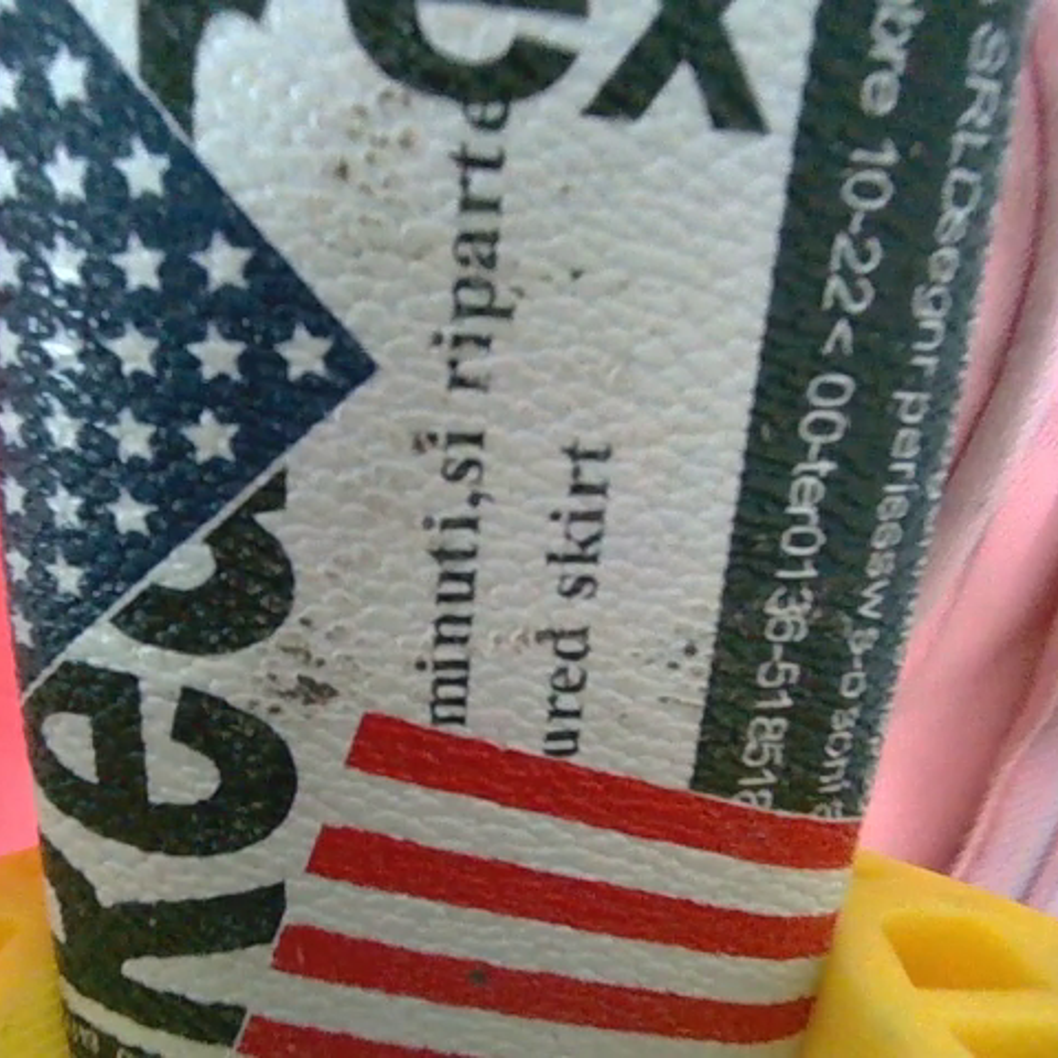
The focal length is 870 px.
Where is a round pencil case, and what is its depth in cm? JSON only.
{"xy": [486, 552], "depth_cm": 5.2}
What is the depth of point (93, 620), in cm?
5.3
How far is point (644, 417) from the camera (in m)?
0.050
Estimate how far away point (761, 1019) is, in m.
0.063
